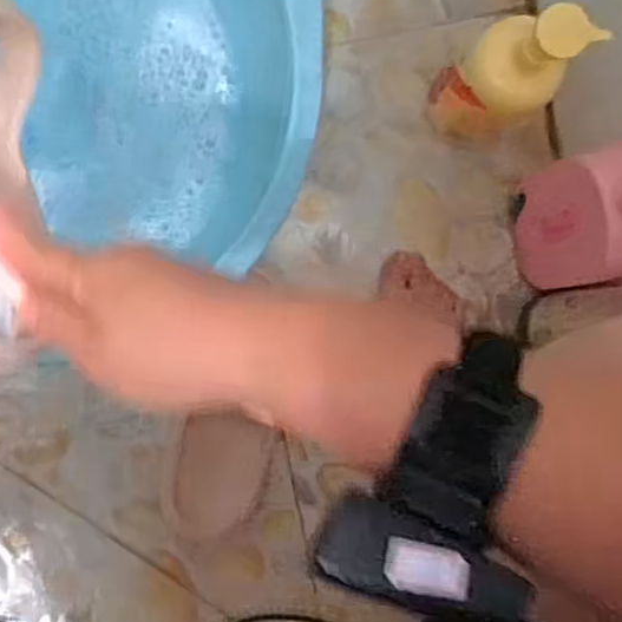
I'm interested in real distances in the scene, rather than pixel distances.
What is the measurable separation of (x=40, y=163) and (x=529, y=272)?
1.491 feet

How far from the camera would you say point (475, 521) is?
265 mm

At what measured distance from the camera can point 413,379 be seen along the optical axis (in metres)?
0.27

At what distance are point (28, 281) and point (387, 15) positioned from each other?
562mm

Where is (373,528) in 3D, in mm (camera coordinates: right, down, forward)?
(20, 75, 267)

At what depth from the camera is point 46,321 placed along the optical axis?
0.32 m

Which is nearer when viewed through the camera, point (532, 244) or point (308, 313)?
point (308, 313)

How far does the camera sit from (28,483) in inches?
26.68

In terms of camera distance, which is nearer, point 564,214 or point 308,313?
point 308,313

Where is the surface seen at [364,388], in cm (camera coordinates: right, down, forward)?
(1.7, 2.7, 26.8)

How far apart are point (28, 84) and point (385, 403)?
0.25 metres

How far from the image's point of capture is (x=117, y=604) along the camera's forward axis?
0.70 meters

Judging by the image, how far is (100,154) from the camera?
671 mm

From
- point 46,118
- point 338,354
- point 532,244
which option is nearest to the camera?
point 338,354

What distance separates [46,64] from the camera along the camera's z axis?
25.51 inches

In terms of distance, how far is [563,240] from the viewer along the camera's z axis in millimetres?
701

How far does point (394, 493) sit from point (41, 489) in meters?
0.51

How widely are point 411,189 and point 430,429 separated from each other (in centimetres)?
52.0

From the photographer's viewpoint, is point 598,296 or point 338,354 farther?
point 598,296

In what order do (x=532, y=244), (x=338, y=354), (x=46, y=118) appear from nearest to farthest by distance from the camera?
1. (x=338, y=354)
2. (x=46, y=118)
3. (x=532, y=244)

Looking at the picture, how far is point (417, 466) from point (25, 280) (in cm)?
18.1

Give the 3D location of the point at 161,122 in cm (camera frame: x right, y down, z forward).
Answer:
(-13.5, -16.4, 68.0)

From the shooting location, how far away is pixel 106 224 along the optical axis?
67.1 cm
